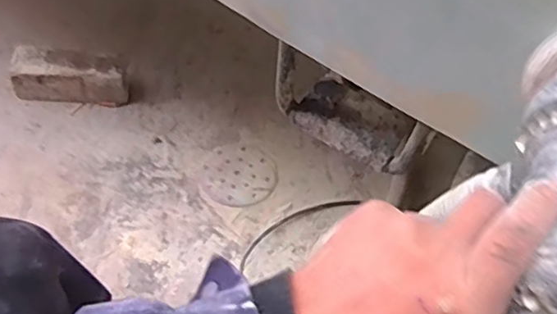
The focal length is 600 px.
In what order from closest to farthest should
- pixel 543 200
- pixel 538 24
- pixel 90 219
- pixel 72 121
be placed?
1. pixel 543 200
2. pixel 538 24
3. pixel 90 219
4. pixel 72 121

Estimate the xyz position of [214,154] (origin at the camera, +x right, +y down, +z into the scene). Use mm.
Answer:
(-127, -5, 1184)

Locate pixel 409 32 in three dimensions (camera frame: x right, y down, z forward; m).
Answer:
(0.100, -0.095, 0.451)

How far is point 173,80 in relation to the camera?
4.206 ft

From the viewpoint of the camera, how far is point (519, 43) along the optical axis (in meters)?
0.40

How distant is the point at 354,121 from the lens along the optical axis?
0.73 meters

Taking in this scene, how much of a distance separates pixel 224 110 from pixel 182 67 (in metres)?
0.14

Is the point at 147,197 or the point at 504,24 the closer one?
the point at 504,24

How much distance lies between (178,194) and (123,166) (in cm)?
12.0

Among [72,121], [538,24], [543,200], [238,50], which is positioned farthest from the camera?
[238,50]

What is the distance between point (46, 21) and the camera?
53.33 inches

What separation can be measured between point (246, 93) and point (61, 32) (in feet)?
1.43

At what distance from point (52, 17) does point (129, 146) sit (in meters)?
0.42

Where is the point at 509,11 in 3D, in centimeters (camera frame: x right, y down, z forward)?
(14.8, -9.4, 38.1)

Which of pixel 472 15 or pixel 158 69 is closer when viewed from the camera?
pixel 472 15

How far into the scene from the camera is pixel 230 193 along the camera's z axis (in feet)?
3.71

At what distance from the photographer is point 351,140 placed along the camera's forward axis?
0.72 meters

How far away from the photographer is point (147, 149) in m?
1.17

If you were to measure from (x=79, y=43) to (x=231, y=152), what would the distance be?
43.6 centimetres

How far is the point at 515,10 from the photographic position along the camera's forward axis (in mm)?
376

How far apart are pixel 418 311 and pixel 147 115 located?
1004mm

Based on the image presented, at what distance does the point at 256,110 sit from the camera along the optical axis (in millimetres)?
1269

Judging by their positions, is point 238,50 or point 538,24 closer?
point 538,24
